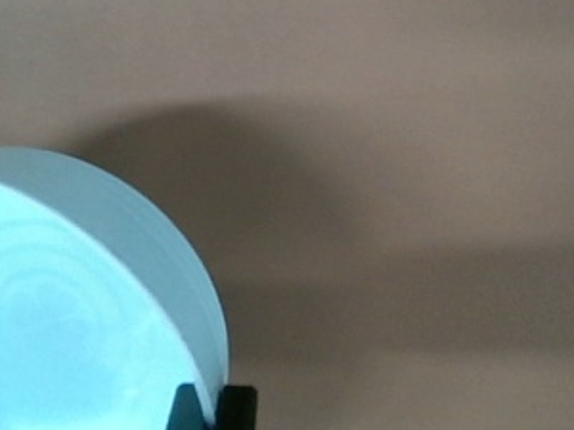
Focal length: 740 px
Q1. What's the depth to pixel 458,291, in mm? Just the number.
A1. 208

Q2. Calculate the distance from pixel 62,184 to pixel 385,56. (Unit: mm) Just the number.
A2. 86

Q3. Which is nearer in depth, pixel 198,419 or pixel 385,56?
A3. pixel 198,419

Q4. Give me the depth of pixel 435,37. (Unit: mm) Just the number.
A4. 180

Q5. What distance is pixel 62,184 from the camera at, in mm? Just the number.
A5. 146

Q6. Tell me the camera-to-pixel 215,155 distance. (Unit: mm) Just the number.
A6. 204

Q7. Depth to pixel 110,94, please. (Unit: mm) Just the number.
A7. 202

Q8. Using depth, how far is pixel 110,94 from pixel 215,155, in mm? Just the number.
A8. 34

